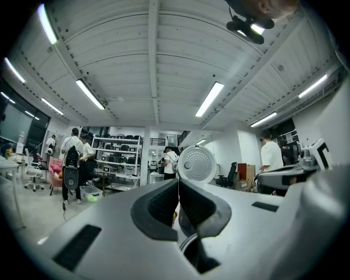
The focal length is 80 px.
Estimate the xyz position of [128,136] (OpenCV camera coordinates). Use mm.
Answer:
(-1818, -90, 2858)

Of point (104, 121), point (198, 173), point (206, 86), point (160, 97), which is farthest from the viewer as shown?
point (104, 121)

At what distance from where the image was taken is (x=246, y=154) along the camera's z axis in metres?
2.735

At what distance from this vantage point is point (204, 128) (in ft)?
12.409

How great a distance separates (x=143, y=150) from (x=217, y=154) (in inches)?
141.89

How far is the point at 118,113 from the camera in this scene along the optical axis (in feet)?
9.098

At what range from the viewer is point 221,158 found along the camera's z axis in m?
3.762

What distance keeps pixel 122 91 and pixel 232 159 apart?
4602 millimetres

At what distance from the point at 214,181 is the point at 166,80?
4.186 metres

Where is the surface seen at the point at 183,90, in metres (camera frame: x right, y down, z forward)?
(0.166, -1.262, 1.943)

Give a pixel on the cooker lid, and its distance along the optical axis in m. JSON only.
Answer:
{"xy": [196, 163], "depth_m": 0.517}

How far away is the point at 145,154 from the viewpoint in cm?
299.1

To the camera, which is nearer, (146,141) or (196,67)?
(196,67)

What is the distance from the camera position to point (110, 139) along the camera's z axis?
2598 mm

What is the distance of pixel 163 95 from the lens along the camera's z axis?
2107 millimetres

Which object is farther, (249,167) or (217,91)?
(249,167)

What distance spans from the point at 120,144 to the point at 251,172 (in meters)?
5.179

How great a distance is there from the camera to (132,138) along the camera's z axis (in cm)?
283.3
